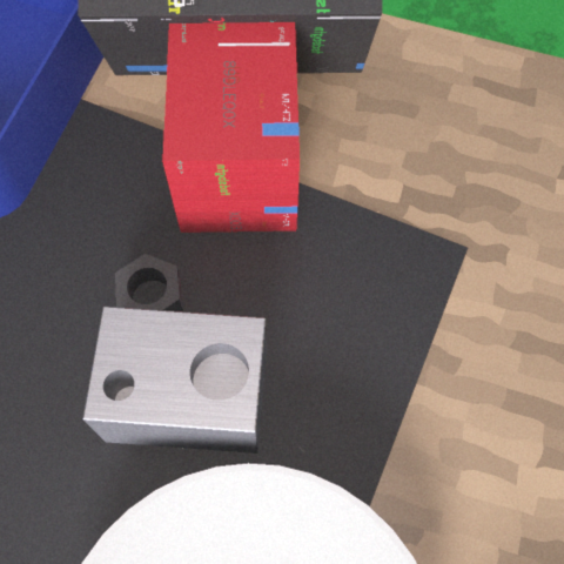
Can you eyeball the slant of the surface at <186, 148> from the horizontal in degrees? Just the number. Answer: 0
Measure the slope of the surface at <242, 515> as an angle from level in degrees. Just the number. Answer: 41
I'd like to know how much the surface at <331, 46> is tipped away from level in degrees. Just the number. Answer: 70
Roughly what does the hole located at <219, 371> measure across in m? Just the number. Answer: 0.027
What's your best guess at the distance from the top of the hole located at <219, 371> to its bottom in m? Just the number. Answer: 0.015
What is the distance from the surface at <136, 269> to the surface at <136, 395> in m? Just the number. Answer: 0.083
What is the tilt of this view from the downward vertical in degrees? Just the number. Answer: 23
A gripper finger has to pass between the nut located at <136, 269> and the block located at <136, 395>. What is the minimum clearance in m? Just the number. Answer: 0.007
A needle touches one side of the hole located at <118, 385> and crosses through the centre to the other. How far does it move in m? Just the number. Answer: 0.014
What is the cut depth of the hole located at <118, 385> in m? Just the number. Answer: 0.027
